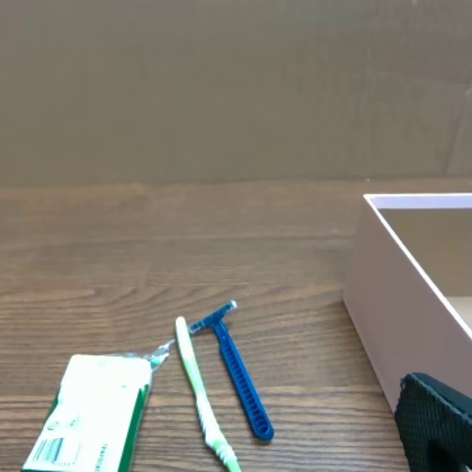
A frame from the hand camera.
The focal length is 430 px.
The planar move that aligns the end effector with the green toothbrush is 1.4cm to the right and 14.9cm down.
Horizontally, the blue razor is offset from the gripper to the right.
For the fingertips to be even with the blue razor, the arm must advance 21.3cm.
The forward distance from the fingertips along the gripper's axis to the green toothbrush is 10.4cm.
